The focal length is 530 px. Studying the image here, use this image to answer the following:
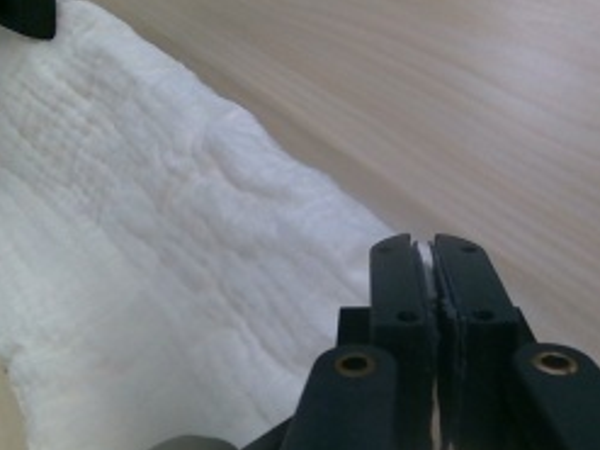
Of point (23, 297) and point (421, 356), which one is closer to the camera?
point (421, 356)

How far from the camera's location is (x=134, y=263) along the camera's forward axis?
0.694 ft

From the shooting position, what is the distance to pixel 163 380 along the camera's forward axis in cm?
18.0

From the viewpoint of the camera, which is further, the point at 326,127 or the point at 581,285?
the point at 326,127

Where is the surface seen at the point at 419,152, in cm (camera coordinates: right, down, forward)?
(5.4, -3.3, 23.4)

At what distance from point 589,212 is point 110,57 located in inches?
8.04

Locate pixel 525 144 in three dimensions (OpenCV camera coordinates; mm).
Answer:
(97, -35, 218)

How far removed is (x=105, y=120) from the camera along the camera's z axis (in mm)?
235

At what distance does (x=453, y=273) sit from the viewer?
0.086 metres

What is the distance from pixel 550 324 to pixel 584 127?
0.099 meters

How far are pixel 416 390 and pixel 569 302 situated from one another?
4.61 inches

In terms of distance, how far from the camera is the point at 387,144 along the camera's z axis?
243 millimetres

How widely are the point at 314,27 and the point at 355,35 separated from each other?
0.103ft

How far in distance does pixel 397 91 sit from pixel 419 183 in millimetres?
68

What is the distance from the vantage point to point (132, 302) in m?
0.204

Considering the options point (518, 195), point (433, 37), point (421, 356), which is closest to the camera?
point (421, 356)

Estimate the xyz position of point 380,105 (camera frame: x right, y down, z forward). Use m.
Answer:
(0.041, -0.059, 0.263)

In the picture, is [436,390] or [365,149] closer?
[436,390]

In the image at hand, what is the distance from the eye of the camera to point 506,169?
8.36 inches

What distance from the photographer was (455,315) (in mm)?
76

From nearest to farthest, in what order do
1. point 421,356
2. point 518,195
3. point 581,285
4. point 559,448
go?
1. point 559,448
2. point 421,356
3. point 581,285
4. point 518,195

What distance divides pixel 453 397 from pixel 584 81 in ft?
0.697

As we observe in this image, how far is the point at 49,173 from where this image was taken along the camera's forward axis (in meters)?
0.255
